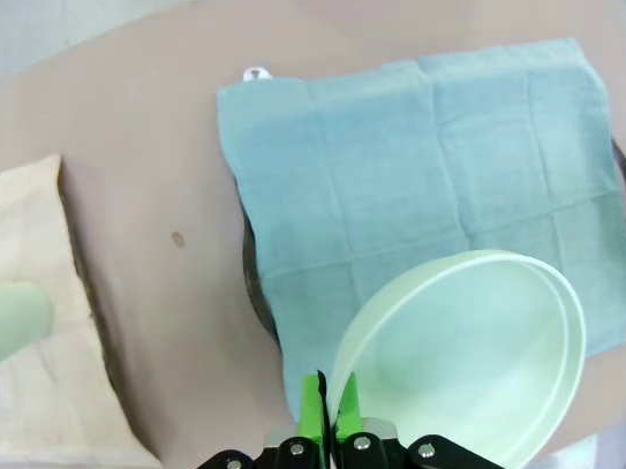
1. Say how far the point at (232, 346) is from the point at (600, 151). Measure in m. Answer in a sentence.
The actual distance between the point at (232, 346) and the point at (600, 151) is close to 0.41 metres.
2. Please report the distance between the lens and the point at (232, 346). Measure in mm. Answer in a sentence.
The distance between the lens and the point at (232, 346) is 389 millimetres.
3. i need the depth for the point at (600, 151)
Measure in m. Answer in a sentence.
From the viewpoint of this photo, the point at (600, 151) is 0.34 metres away.
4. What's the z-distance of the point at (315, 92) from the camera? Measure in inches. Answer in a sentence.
Measured from the camera, the point at (315, 92) is 14 inches away.
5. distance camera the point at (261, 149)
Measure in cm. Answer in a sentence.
The distance from the camera to the point at (261, 149) is 37 centimetres.
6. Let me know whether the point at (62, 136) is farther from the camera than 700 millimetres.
No
